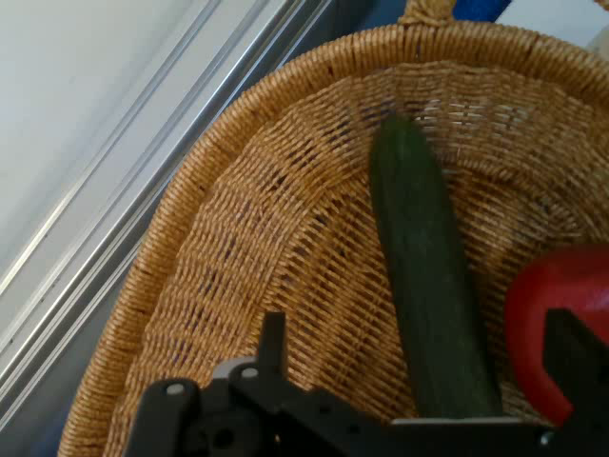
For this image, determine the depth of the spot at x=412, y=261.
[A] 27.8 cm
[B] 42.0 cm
A
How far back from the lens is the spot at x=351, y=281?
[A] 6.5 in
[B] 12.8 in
B
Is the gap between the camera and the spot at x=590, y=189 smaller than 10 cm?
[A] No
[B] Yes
A
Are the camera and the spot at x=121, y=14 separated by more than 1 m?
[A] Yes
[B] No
B
